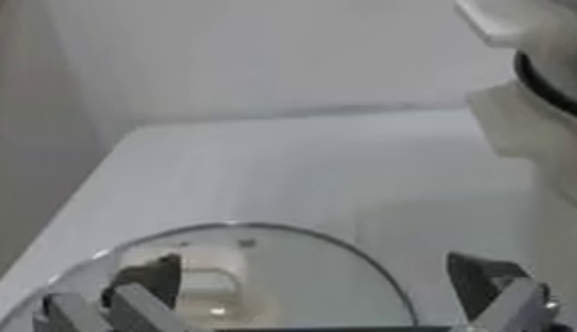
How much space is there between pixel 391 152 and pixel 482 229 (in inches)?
6.17

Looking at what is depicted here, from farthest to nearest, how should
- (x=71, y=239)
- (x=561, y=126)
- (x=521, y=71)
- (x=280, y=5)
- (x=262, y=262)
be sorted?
(x=280, y=5) > (x=71, y=239) > (x=262, y=262) > (x=521, y=71) > (x=561, y=126)

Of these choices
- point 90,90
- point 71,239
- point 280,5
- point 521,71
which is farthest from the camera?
point 90,90

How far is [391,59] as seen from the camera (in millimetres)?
730

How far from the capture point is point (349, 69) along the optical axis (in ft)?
2.43

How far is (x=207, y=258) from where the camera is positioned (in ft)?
1.32

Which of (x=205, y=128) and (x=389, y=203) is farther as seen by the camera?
(x=205, y=128)

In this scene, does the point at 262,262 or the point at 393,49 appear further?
the point at 393,49

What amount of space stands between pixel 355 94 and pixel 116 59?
28.0 centimetres

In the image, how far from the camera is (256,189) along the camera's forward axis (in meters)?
0.62

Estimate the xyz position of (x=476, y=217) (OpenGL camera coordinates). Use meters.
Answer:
(0.150, -0.040, -0.537)

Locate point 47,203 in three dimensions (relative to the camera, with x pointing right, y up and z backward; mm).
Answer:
(-311, -47, -860)

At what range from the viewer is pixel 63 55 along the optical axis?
772mm

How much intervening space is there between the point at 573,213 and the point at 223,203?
31.9 centimetres

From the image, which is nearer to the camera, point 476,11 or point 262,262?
point 476,11

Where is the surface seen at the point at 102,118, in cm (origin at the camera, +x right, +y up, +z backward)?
(-22.6, 5.8, -80.1)

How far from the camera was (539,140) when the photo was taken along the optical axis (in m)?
0.34

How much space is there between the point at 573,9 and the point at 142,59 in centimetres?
54.7

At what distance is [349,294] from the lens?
1.505 feet

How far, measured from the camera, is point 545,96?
1.155 feet

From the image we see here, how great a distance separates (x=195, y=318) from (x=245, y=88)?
402 mm

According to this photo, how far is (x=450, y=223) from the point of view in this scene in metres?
0.53

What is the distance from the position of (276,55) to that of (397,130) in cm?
16.0
